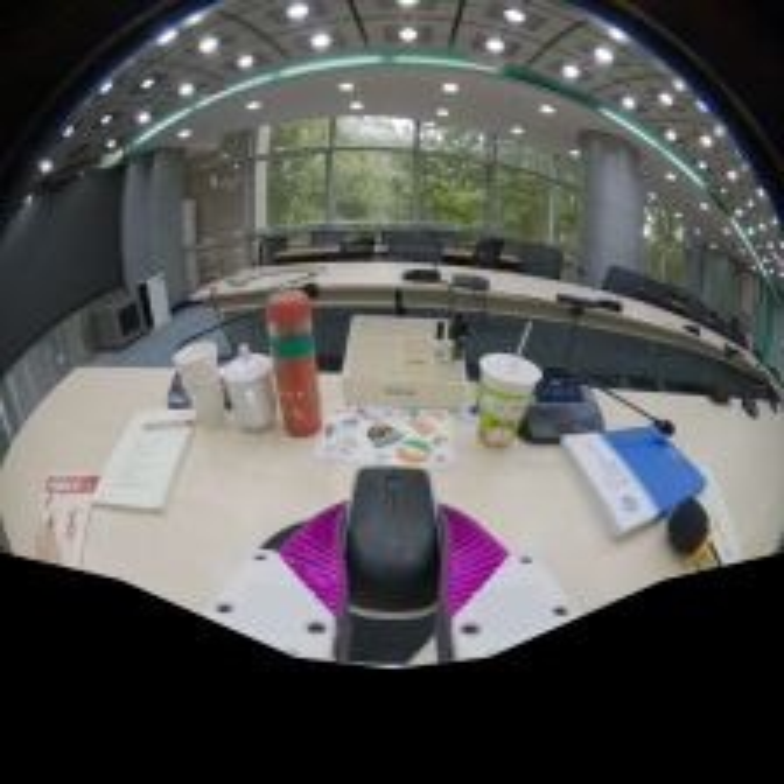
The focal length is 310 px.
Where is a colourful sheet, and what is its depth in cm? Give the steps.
Position in the image: (386, 439)
Endpoints: (324, 433), (450, 439)
Size in the image = √((450 − 324)² + (439 − 433)²) = 126 px
Real size ≈ 20.5 cm
Depth = focal length × real size / size in the image = 310 × 20.5 / 126 = 50.4 cm
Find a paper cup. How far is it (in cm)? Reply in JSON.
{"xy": [509, 397], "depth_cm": 39.7}
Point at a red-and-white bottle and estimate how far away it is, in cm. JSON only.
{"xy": [295, 362], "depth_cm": 41.6}
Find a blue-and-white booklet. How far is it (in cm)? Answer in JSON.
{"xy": [631, 474], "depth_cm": 36.0}
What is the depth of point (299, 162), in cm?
377.8
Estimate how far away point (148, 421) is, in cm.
46.2
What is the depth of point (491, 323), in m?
1.688
